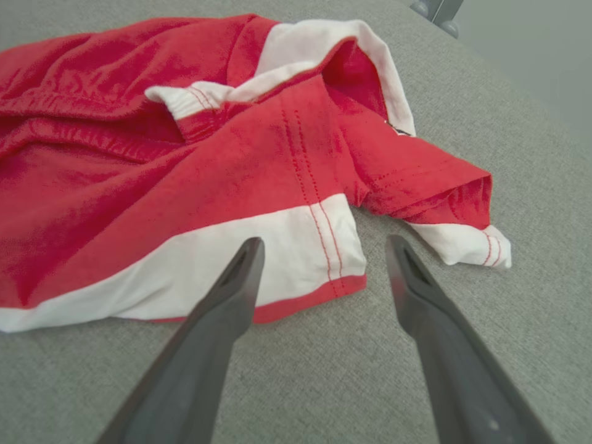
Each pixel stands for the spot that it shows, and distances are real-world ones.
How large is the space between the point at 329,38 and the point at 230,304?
127 mm

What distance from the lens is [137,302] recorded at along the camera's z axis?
13.1cm

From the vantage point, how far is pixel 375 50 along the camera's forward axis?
0.157 metres

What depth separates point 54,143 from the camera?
149 millimetres

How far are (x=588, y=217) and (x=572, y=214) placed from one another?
0.016 m

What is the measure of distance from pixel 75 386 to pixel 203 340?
0.103m

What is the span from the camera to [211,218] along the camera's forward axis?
0.416 ft

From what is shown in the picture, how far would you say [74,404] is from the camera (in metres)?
0.128

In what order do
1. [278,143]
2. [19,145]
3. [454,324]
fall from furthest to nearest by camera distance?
[19,145], [278,143], [454,324]

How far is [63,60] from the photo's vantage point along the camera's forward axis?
0.149 metres

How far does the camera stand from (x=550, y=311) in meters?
0.164

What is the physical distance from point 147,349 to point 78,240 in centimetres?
5.4

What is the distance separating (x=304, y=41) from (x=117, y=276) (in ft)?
0.434

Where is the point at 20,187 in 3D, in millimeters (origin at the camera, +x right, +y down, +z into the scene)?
(-130, -16, 147)

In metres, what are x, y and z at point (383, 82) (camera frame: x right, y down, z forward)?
(0.049, -0.078, 0.167)

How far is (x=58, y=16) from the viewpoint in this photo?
204mm

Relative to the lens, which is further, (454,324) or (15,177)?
(15,177)

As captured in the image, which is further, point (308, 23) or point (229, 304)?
point (308, 23)

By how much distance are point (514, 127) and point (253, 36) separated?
20.7 cm

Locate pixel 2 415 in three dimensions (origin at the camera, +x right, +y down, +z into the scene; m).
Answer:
(-0.122, 0.080, 0.126)

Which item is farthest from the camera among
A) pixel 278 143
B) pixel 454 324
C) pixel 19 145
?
pixel 19 145

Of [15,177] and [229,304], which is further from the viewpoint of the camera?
[15,177]

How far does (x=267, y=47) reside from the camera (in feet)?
0.493
